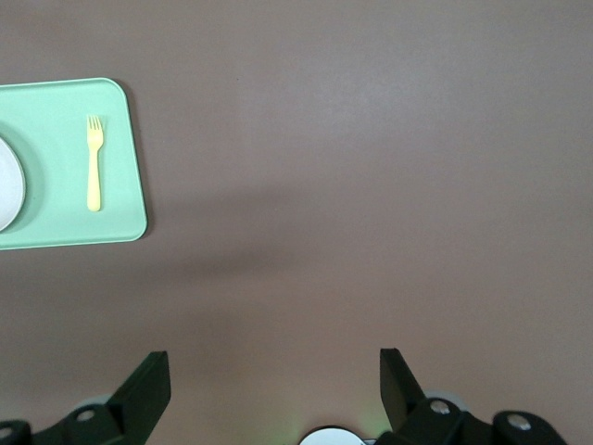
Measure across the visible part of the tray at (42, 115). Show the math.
True size ≈ 26.9 cm
Edge pixels: (63, 81), (73, 244)
Apparent size = √((73 - 63)² + (244 - 81)²) = 163 px
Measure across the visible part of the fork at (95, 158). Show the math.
True size ≈ 15.6 cm
Edge pixels: (95, 116), (95, 210)
Apparent size = 210 - 116 = 94 px
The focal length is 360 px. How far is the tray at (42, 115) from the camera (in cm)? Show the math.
Distance = focal length · true size / apparent size = 360 · 26.9 / 163 = 59.4 cm
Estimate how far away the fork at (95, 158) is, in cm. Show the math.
Distance = focal length · true size / apparent size = 360 · 15.6 / 94 = 59.7 cm
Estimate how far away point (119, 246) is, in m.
0.627
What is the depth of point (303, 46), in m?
0.545
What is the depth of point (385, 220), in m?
0.605
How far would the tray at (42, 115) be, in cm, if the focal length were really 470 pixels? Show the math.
Distance = focal length · true size / apparent size = 470 · 26.9 / 163 = 77.6 cm
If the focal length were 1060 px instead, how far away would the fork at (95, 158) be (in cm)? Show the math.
Distance = focal length · true size / apparent size = 1060 · 15.6 / 94 = 175.9 cm
